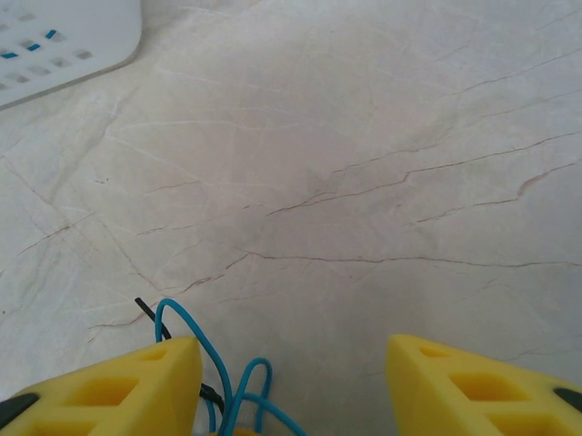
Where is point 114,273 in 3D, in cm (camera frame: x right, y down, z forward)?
(-6.7, 2.1, 13.8)

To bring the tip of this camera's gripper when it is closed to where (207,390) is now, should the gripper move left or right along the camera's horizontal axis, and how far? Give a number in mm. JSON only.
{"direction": "left", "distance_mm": 28}

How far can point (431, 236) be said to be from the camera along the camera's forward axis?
0.376ft

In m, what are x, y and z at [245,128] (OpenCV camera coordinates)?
(-0.016, -0.036, 0.141)

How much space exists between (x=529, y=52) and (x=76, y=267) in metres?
0.187

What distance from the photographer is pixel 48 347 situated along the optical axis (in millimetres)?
136

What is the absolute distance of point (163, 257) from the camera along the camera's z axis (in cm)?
13.5

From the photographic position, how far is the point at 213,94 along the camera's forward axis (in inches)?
5.88

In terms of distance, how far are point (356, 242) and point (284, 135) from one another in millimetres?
49

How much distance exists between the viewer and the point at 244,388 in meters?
0.115

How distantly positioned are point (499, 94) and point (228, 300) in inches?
4.62

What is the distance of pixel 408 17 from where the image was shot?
13.7cm

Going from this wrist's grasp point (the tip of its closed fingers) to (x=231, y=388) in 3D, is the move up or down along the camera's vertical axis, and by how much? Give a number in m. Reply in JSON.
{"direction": "down", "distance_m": 0.020}

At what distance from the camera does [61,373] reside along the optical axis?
0.434 feet

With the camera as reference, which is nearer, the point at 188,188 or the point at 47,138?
the point at 188,188

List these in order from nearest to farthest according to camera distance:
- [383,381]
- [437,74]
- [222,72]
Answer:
[383,381], [437,74], [222,72]

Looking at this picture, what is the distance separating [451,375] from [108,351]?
11.7 centimetres

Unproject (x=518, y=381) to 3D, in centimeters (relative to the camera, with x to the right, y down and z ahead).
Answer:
(4.3, 3.0, 6.6)

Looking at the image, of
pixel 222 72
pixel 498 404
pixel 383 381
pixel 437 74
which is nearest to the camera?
pixel 498 404

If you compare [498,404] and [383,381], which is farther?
[383,381]

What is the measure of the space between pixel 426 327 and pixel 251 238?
0.065 m

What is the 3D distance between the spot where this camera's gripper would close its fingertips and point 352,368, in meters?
0.028

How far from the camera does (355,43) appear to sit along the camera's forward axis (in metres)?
0.140

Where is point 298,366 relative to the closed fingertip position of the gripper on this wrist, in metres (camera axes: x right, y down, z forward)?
(0.002, 0.012, 0.021)

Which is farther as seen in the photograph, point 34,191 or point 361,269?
point 34,191

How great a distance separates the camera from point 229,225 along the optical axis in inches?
5.19
